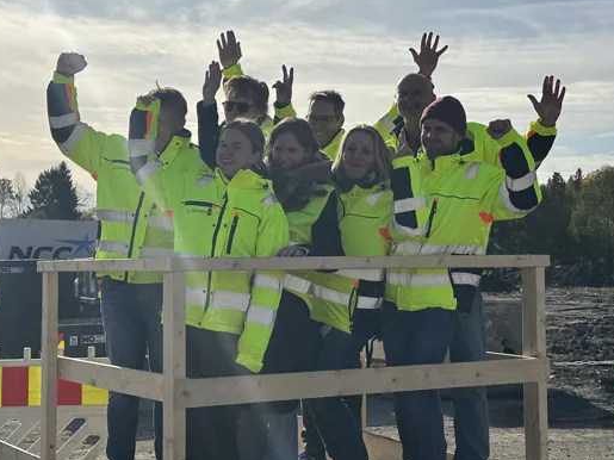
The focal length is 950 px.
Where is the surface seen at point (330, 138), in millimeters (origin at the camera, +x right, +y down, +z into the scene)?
(143, -546, 5675)

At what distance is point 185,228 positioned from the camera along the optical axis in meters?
4.30

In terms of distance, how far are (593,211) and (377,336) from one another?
55304mm

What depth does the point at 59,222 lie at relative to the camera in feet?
56.0

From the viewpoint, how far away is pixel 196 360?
3996 mm

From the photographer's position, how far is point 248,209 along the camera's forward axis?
4.11 metres

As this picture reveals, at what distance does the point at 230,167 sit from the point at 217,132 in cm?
109

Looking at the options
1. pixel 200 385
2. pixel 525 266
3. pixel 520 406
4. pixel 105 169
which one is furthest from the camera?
pixel 520 406

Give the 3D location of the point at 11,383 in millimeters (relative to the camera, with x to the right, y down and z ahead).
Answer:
(-2405, 1245, 7834)

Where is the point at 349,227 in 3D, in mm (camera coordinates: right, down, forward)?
(211, -15, 4666)

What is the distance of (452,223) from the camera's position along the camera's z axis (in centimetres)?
459

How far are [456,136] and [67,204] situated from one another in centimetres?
6283

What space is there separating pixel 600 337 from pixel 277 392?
17390 mm

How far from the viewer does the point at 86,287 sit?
1406 cm

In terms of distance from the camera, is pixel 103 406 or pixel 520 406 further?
pixel 520 406

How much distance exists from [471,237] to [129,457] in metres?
2.05

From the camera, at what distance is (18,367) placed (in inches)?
306

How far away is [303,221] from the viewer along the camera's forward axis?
14.9 ft

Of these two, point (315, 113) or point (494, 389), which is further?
point (494, 389)

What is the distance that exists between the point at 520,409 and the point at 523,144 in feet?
26.6

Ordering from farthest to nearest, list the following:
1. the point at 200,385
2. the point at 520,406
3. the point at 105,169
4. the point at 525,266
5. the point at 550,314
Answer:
the point at 550,314 > the point at 520,406 > the point at 105,169 > the point at 525,266 > the point at 200,385

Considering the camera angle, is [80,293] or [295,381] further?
[80,293]

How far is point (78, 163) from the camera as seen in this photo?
538 cm
